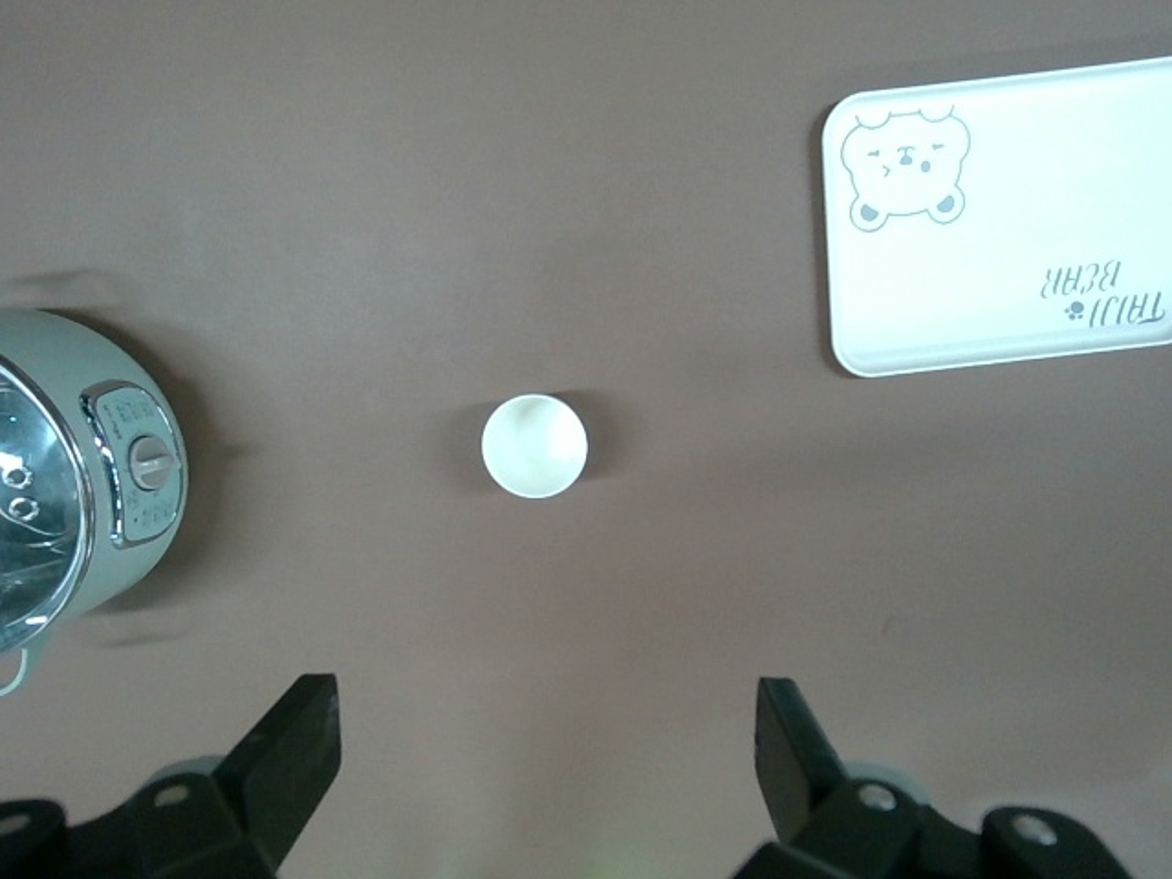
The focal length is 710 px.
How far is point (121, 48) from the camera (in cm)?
54.2
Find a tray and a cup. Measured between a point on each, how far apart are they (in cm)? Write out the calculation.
Tray: pixel (998, 209), depth ~ 56.9 cm
Cup: pixel (535, 444), depth ~ 56.0 cm
Difference in the image plane ~ 41.9 cm
Depth difference = 56.9 - 56.0 = 0.9 cm
Distance = sqrt(difference in the image plane**2 + depth difference**2) = sqrt(41.9**2 + 0.9**2) = 41.9 cm
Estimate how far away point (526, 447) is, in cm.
55.9
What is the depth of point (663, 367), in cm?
59.3
